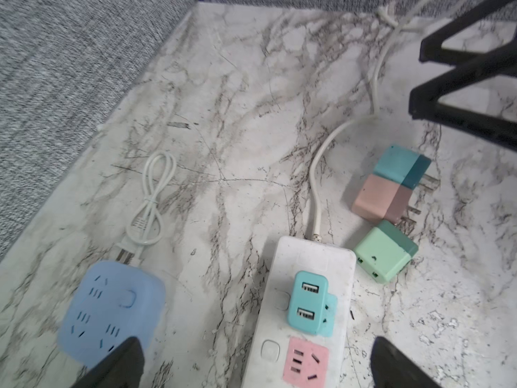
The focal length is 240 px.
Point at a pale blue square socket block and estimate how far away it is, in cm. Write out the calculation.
Location: (111, 309)
Edge pixels: (71, 300), (153, 336)
Span in pixels = sqrt((153 - 71)^2 + (336 - 300)^2) = 90 px
True span ≈ 9.5 cm
Depth = focal length * true span / span in pixels = 240 * 9.5 / 90 = 25.3 cm
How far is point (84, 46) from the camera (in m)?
0.383
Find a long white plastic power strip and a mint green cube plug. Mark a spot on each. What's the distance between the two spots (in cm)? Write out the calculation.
Long white plastic power strip: at (311, 255), depth ≈ 22.5 cm
Mint green cube plug: at (380, 255), depth ≈ 21.9 cm
Gap across the image ≈ 6.3 cm
Depth gap = 22.5 - 21.9 = 0.6 cm
Straight-line distance = sqrt(gap across the image^2 + depth gap^2) = sqrt(6.3^2 + 0.6^2) = 6.3 cm
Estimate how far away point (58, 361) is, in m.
0.262
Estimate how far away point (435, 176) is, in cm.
26.3
